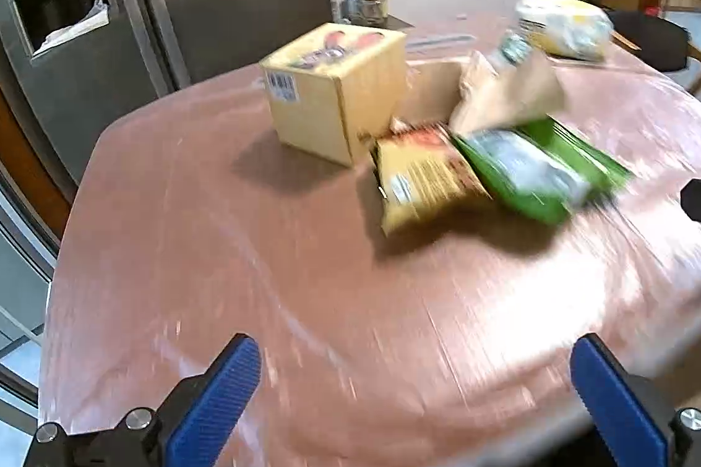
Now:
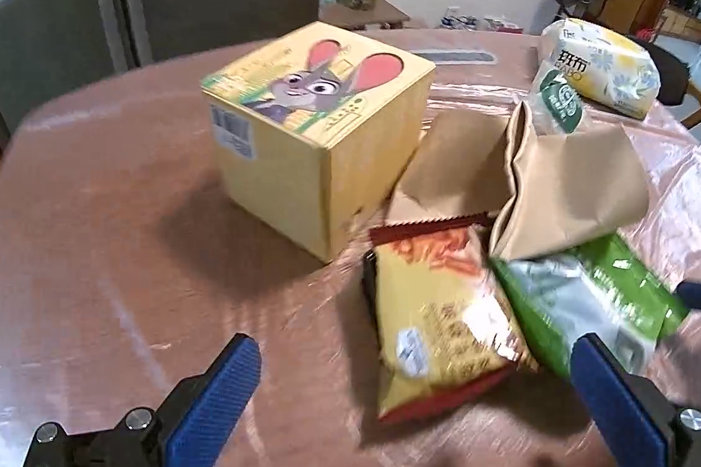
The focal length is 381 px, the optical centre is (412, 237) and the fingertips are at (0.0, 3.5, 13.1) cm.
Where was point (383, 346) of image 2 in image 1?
[382, 187]
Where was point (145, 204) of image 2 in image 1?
[219, 155]
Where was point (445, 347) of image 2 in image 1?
[423, 184]
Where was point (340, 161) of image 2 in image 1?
[348, 87]
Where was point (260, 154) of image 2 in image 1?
[301, 96]
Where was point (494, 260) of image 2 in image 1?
[455, 137]
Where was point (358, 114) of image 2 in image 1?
[356, 61]
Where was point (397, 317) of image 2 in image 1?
[390, 172]
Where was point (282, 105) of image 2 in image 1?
[311, 64]
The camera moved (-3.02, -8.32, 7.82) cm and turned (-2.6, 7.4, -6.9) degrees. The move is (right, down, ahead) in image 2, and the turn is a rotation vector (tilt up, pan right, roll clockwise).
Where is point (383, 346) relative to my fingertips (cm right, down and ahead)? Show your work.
Same point in image 1: (382, 187)
Lens distortion: small
With the camera's turn undone = (382, 187) rotated by (2.6, -7.4, 6.9) degrees = (339, 162)
Parallax in y = 162 - 346 = -184 px
Pixels from centre = 162 - 237 = -75 px
Depth = (focal length * move down - pixels from centre * move ahead) / parallax = (381 * (-8.32) - (-75) * 7.82) / (-184) = (-3169.92 - (-586.5)) / (-184) = -2583.42 / (-184) = 14.0 cm
Right of the camera = (x - centre x) * depth / focal length = (383 - 412) * 14.0 / 381 = -1.1 cm
Down from the camera = (y - centre y) * depth / focal length = (346 - 237) * 14.0 / 381 = 4.0 cm
From the fingertips = (right, down, depth) - fingertips = (-1.1, 4.0, 14.0) - (0.0, 3.5, 13.1) = (-1.1, 0.5, 0.9) cm
If I closed now, would that point be between the fingertips? maybe
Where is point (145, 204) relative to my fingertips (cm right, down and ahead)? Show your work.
Same point in image 1: (219, 155)
Lens distortion: too large to triangulate
Estimated depth ≈ 18.2 cm
Right of the camera ≈ -15.6 cm
Down from the camera ≈ -1.9 cm
From the fingertips = (right, down, depth) - fingertips = (-15.6, -1.9, 18.2) - (0.0, 3.5, 13.1) = (-15.6, -5.4, 5.1) cm
If I closed now, would that point be between the fingertips? no
